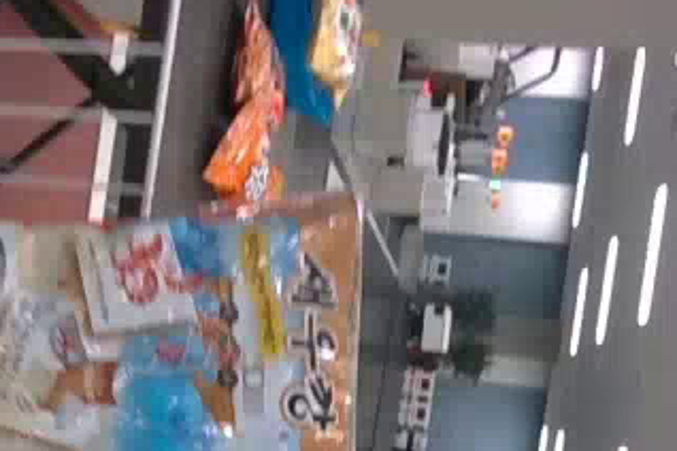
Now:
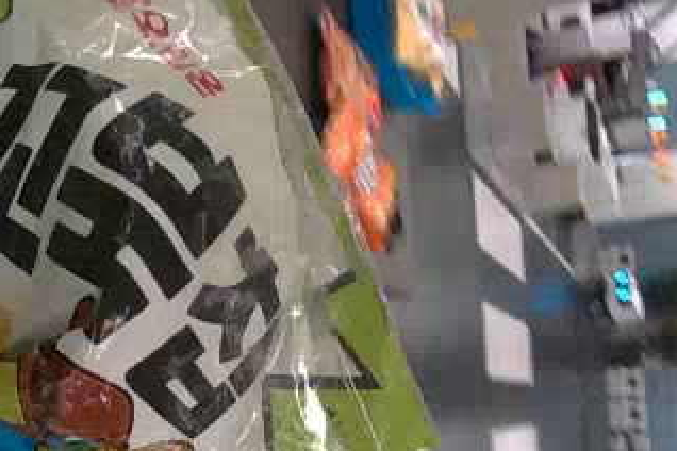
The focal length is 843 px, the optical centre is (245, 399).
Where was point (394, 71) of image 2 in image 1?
[303, 74]
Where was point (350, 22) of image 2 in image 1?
[269, 13]
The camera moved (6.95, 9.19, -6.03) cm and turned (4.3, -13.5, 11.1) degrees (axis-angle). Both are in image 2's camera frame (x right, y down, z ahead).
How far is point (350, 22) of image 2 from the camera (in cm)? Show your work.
Same point in image 1: (269, 13)
Lens distortion: small
Corrected for the turn = (269, 13) rotated by (-4.3, 13.5, -11.1) degrees = (398, 62)
Parallax in x = 398 - 350 = 48 px
Pixels from centre = 398 - 245 = 153 px
Depth = (focal length · move right - pixels from centre · move ahead) / parallax = (843 · 6.95 - 153 · (-6.03)) / 48 = (5858.85 - (-922.59)) / 48 = 6781.44 / 48 = 141.3 cm
